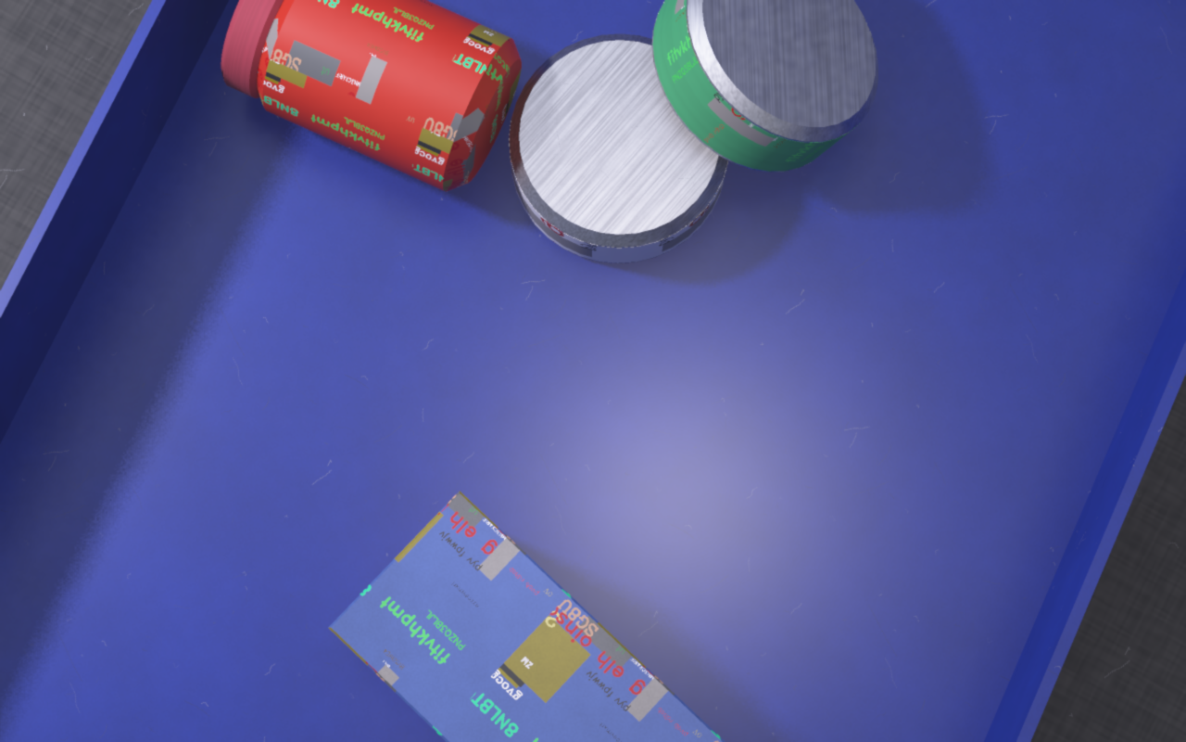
Query: Distance, the jar located at column 379, row 79 to the can located at column 609, row 154? Tell me briefly.
Result: Around 0.092 m.
Query: Need depth of the can located at column 609, row 154 from the camera. Tell me briefly.
Result: Approximately 0.888 m.
Query: How much distance separates the camera from the surface at column 1081, row 532? Tell me briefly.
Result: That's 0.875 m.
Query: Please tell me the depth of the jar located at column 379, row 79 as seen from the camera. Tell me briefly.
Result: Roughly 0.865 m.
Query: From the viewpoint of this shot, is the surface at column 788, row 304 under 2 m away?
Result: yes
Query: What's the camera depth reading for the surface at column 942, row 161? Tell me briefly.
Result: Depth: 0.924 m.
Query: Range to the surface at column 89, row 602? Tell me briefly.
Result: Close to 0.890 m.
